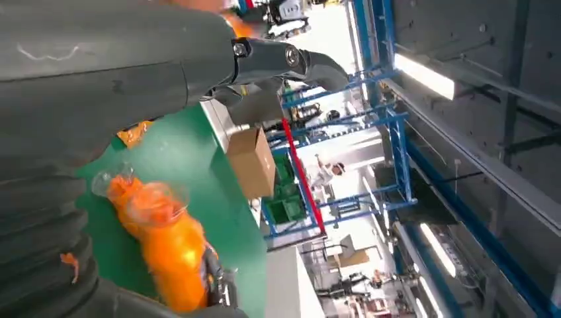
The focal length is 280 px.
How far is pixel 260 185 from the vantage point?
104.6cm

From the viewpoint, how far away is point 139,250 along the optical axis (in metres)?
0.449

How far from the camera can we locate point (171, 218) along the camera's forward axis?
41.4cm

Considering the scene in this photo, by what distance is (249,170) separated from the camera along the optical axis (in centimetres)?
101.5

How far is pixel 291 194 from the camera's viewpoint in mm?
3036

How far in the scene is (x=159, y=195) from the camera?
1.397 ft

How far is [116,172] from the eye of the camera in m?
0.431

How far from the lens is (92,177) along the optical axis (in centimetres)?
40.3

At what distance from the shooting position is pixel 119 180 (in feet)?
1.351
